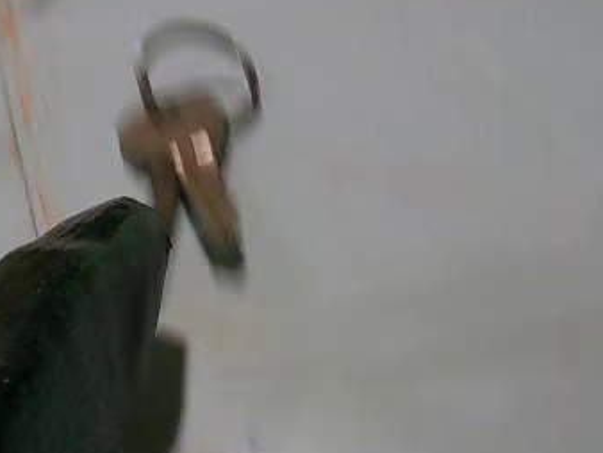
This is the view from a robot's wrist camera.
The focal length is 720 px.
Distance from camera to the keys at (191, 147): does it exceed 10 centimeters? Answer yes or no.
Yes.
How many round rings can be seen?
One
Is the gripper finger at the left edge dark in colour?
Yes, it's dark.
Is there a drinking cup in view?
No, there isn't.
